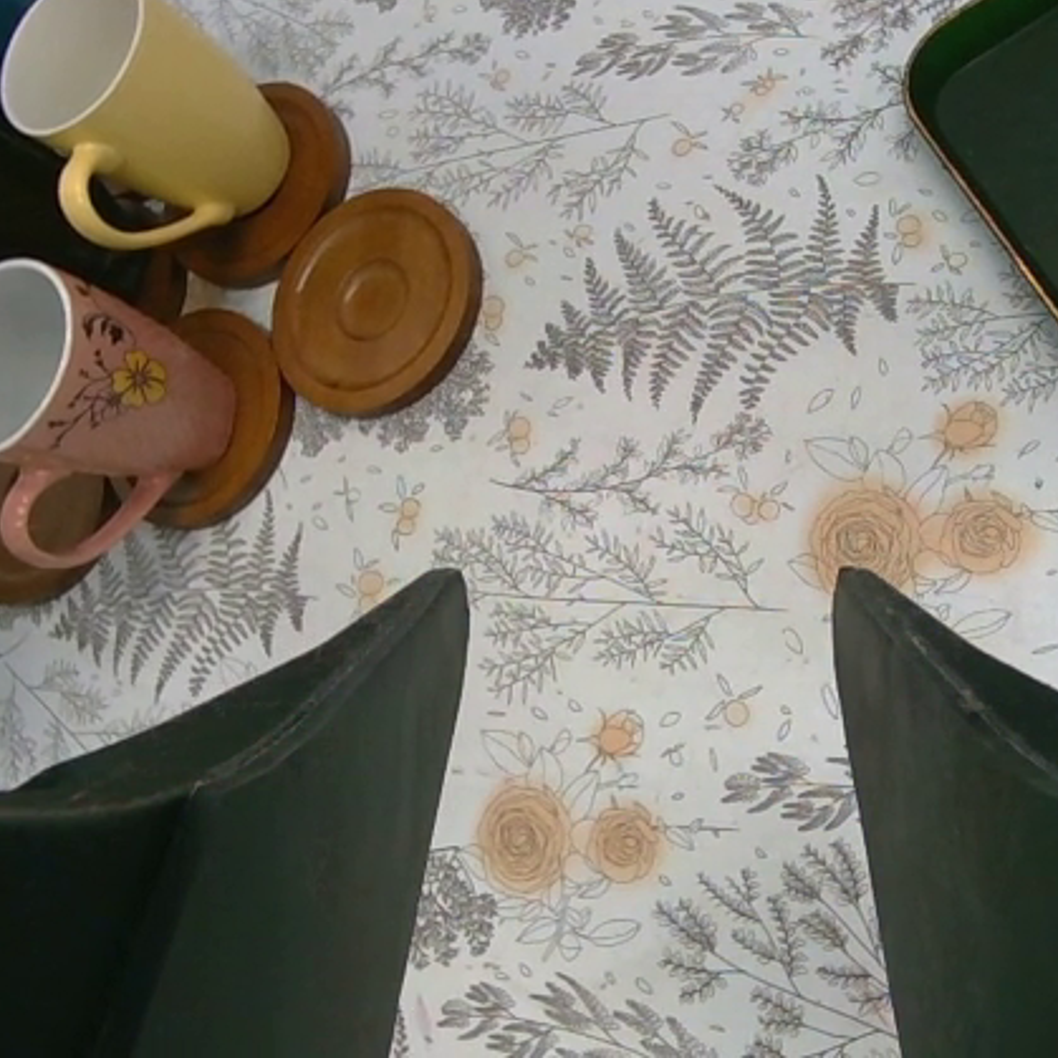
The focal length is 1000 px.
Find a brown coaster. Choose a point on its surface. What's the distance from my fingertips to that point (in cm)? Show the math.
Where the fingertips would meet: at (648, 591), depth ≈ 14.9 cm
Brown coaster: at (380, 299), depth ≈ 45.8 cm
Ahead = object depth - fingertip depth = 45.8 - 14.9 = 30.9 cm
Right of the fingertips ≈ -12.7 cm
Down from the fingertips ≈ -9.5 cm
Total distance = √(ahead² + right² + down²) = √(30.9² + (-12.7)² + (-9.5)²) = 34.7 cm
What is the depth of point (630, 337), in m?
0.41
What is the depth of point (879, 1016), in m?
0.32
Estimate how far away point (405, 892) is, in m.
0.11
